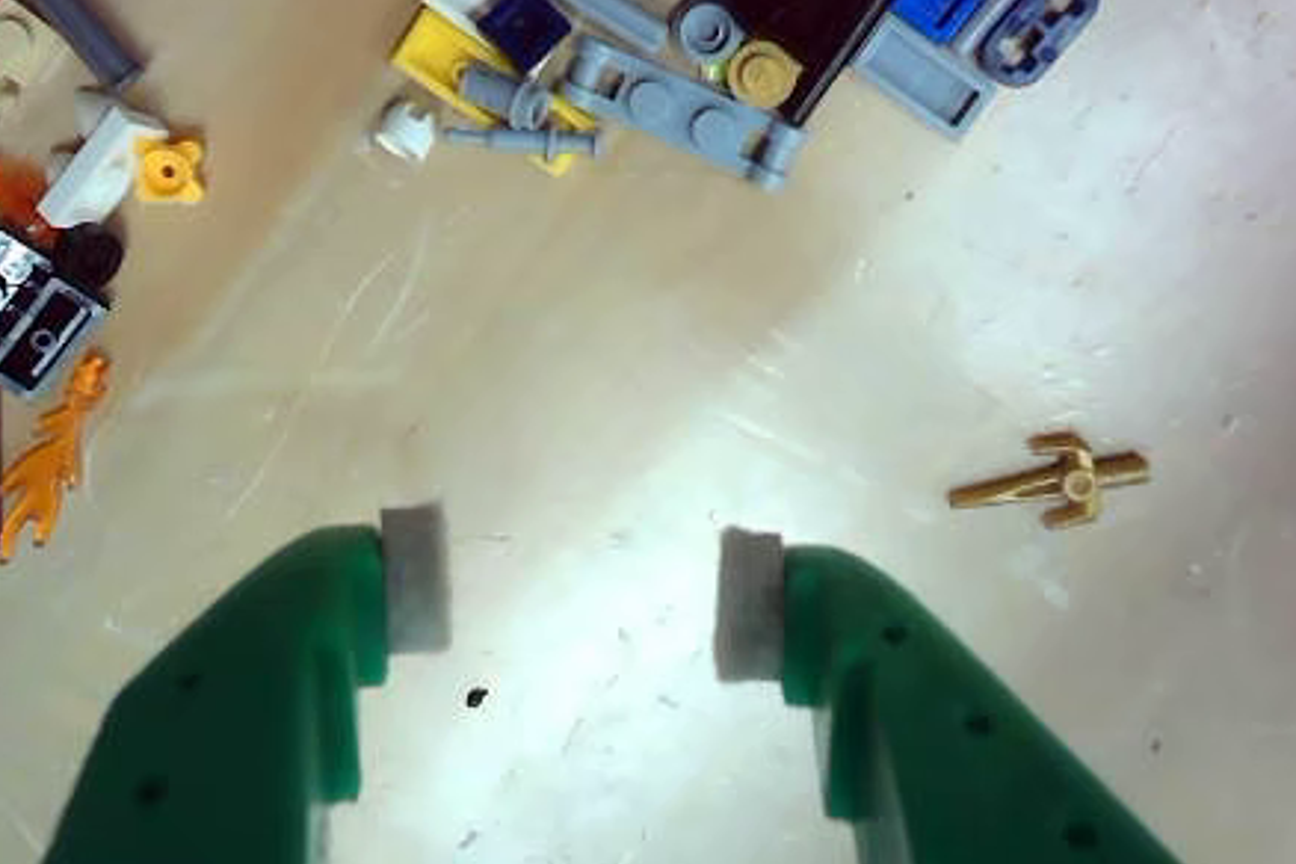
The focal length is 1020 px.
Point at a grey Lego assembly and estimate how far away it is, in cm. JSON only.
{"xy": [628, 90], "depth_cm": 12.9}
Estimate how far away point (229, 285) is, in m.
0.143
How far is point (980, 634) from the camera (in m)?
0.141
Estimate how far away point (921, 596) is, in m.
0.142
